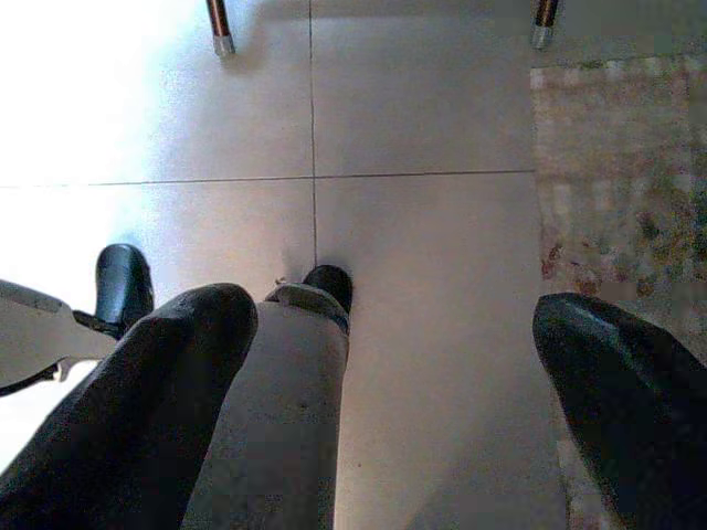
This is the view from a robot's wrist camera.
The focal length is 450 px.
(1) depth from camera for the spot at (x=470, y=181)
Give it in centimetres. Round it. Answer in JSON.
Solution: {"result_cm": 60}
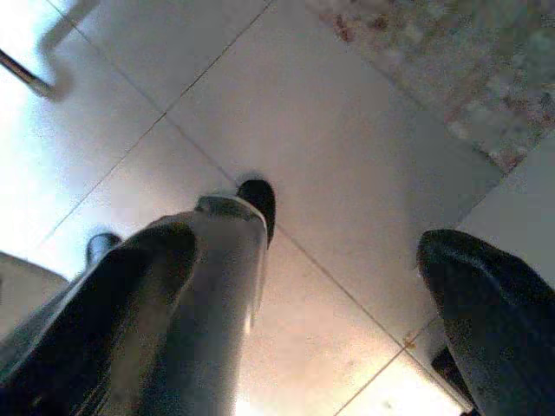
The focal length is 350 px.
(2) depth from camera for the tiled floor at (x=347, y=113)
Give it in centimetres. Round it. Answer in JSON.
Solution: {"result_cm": 61}
